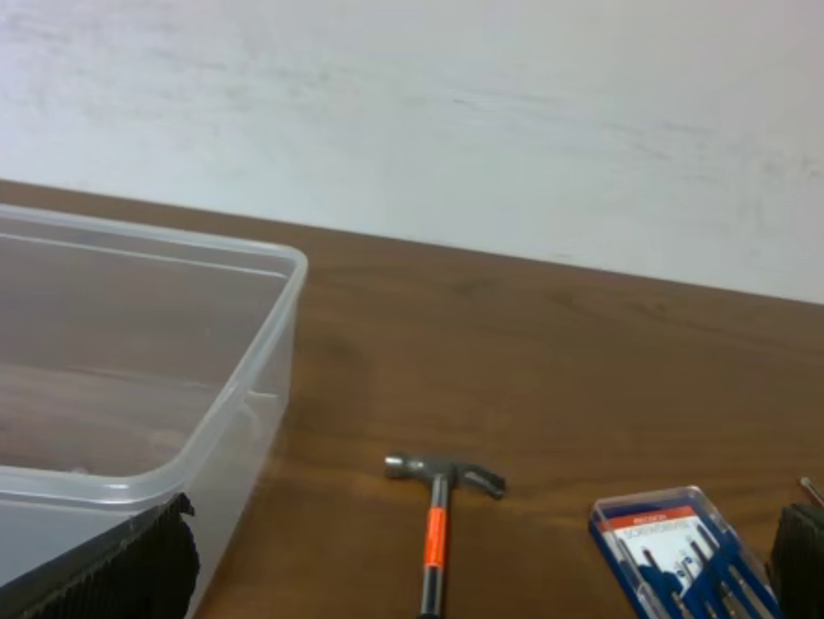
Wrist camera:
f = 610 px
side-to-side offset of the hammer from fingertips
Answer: 2.7 cm to the left
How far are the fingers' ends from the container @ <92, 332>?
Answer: 34.5 cm
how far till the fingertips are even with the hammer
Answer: 20.6 cm
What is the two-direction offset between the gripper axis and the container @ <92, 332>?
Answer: 22.8 cm to the left, then 7.5 cm down
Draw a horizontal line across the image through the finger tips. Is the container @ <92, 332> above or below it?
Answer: above
